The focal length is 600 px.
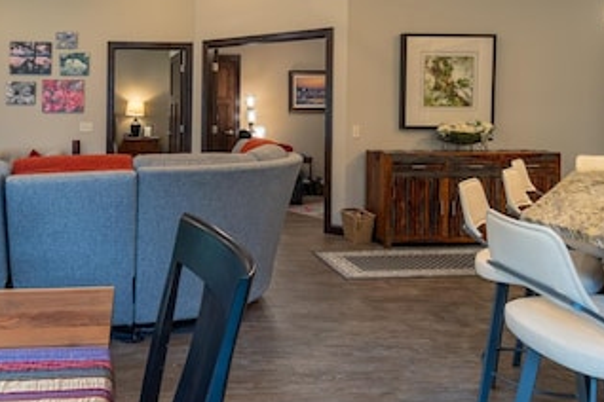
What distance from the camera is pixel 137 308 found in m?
3.18

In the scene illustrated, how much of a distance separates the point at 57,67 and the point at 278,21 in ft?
8.69

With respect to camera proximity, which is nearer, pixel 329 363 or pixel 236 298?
pixel 236 298

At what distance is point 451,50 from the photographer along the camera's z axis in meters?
5.93

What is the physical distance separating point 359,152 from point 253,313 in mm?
2681

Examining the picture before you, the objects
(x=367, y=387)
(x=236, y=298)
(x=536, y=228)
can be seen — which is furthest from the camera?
(x=367, y=387)

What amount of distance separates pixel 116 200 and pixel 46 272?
0.51 meters

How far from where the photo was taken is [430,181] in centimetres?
552

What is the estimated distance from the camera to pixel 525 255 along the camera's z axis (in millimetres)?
1542

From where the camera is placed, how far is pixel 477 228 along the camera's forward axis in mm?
2618

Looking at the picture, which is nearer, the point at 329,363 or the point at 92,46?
the point at 329,363

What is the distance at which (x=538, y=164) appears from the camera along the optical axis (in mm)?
5674

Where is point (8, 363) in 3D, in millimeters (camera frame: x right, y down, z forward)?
(-515, 280, 1090)

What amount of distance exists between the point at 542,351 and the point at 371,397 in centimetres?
117

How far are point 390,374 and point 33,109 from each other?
18.3 ft

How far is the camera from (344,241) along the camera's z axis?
5.78m

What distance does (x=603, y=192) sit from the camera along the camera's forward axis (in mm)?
2290

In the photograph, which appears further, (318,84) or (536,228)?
(318,84)

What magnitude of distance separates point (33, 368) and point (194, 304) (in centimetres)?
225

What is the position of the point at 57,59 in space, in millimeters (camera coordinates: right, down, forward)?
(-2814, -1639, 6758)

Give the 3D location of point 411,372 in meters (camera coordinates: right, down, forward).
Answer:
(0.50, 0.77, 2.88)

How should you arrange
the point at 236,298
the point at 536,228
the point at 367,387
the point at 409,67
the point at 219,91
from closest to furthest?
the point at 236,298
the point at 536,228
the point at 367,387
the point at 409,67
the point at 219,91

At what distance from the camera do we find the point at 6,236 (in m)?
2.98
